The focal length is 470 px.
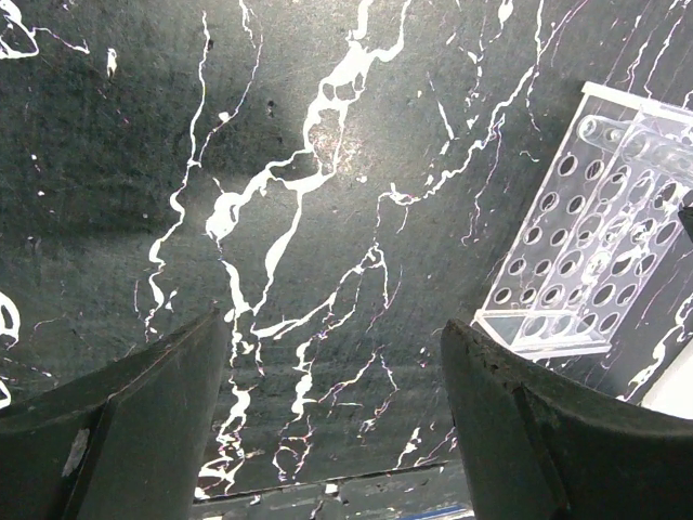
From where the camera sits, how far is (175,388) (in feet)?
0.339

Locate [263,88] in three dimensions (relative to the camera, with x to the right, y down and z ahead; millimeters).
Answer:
(-28, -58, 159)

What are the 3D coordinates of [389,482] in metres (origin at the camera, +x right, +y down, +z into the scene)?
(0.031, 0.164, 0.343)

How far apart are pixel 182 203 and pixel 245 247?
0.031 metres

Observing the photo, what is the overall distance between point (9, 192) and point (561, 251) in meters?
0.257

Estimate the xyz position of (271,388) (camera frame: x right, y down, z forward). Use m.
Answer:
(-0.039, 0.066, 0.241)

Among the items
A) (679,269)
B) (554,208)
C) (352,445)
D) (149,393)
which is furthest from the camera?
(679,269)

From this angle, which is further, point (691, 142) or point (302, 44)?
point (691, 142)

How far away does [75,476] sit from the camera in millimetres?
64

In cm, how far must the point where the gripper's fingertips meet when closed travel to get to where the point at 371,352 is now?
11.0

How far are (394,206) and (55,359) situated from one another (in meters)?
0.154

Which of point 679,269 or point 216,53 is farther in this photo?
point 679,269

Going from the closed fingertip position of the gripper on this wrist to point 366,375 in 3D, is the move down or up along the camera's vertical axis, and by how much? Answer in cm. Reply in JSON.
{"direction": "down", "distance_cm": 4.6}

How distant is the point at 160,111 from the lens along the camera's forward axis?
0.496 ft

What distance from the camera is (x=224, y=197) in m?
0.175

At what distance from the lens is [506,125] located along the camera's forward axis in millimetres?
205

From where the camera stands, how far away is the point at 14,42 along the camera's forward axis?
12.8cm

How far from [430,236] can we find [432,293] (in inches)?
1.41

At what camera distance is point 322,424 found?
0.273 meters

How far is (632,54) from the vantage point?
20.9 cm

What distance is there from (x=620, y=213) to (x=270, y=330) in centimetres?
20.5

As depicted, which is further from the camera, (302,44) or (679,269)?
(679,269)

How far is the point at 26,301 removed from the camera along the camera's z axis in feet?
0.554

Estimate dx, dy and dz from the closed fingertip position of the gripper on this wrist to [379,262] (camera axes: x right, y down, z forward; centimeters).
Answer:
(2.1, -1.8, 7.2)

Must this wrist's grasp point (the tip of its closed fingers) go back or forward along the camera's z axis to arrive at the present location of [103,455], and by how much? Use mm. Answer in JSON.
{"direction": "back", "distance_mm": 78}

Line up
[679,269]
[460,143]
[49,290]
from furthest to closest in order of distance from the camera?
[679,269] > [460,143] > [49,290]

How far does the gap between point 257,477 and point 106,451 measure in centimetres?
22.9
